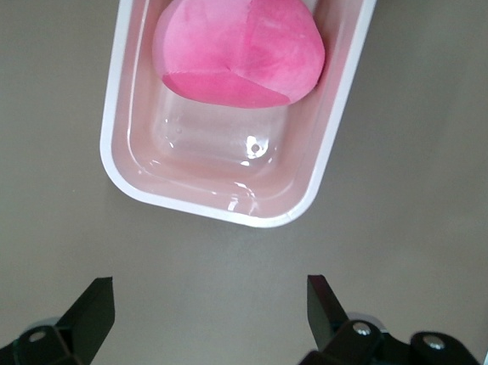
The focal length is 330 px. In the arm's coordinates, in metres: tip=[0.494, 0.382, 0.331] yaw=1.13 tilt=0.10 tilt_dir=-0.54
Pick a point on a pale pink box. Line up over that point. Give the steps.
Pale pink box: at (241, 165)
Going straight down, the gripper lands at: (224, 157)
Gap right in the picture ≈ 0.023 m
Gap up in the picture ≈ -0.013 m
Picture right, in the arm's axes = (cos(yaw), sin(yaw)) = (cos(1.13), sin(1.13)) = (0.427, 0.904)
Picture up, in the arm's axes = (-sin(yaw), cos(yaw)) = (-0.904, 0.427)
Move = gap right × picture right + gap up × picture up = 0.023 × (0.427, 0.904) + (-0.013) × (-0.904, 0.427) = (0.022, 0.015) m
Goal = tip + move = (0.494, 0.382) + (0.022, 0.015) = (0.516, 0.397) m
Distance to move = √(0.022² + 0.015²) = 0.027 m
Lined up before moving (within 0.02 m)? 0.027 ≥ 0.02, so no
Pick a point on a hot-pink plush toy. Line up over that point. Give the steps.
Hot-pink plush toy: at (236, 42)
Going straight down, the gripper lands at: (224, 157)
Gap right in the picture ≈ 0.016 m
Gap up in the picture ≈ 0.139 m
Picture right, in the arm's axes = (cos(yaw), sin(yaw)) = (cos(1.13), sin(1.13)) = (0.427, 0.904)
Picture up, in the arm's axes = (-sin(yaw), cos(yaw)) = (-0.904, 0.427)
Move = gap right × picture right + gap up × picture up = 0.016 × (0.427, 0.904) + 0.139 × (-0.904, 0.427) = (-0.119, 0.074) m
Goal = tip + move = (0.494, 0.382) + (-0.119, 0.074) = (0.375, 0.456) m
Distance to move = √((-0.119)² + 0.074²) = 0.140 m
Lined up before moving (within 0.02 m)? 0.140 ≥ 0.02, so no
